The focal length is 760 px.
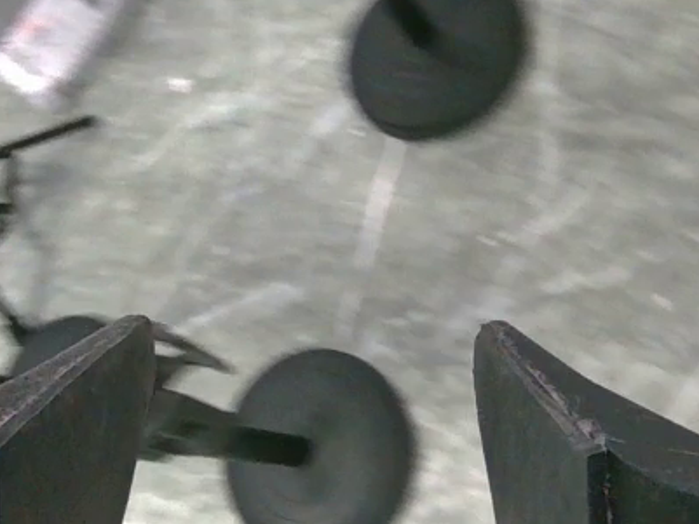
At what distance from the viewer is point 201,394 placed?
0.464m

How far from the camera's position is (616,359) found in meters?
0.367

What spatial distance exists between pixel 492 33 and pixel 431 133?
0.212 ft

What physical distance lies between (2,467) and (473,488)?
1.064ft

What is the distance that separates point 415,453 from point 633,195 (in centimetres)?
17.3

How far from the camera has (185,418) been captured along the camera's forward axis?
29.4 centimetres

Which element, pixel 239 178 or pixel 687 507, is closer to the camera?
pixel 687 507

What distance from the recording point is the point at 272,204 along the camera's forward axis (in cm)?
47.6

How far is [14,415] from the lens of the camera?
0.310 feet

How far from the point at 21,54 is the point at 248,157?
0.245 m

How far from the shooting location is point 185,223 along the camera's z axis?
0.502 metres

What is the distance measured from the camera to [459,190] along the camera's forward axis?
424 millimetres

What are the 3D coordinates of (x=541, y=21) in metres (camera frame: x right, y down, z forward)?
(0.110, -0.137, 0.428)

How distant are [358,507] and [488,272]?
140 mm

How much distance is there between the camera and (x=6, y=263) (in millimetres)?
567

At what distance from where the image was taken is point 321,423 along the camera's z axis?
1.341ft

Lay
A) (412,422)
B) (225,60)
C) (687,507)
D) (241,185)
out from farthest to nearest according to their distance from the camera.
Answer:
(225,60)
(241,185)
(412,422)
(687,507)

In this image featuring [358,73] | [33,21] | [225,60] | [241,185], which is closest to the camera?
[358,73]

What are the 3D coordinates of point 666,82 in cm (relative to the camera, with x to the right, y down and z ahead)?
(16.4, -9.3, 38.9)

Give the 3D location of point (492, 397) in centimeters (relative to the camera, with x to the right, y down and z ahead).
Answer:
(2.4, 2.3, 12.8)

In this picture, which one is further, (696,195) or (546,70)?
(546,70)

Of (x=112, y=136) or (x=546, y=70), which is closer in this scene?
(x=546, y=70)

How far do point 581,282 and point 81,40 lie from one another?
0.415 metres
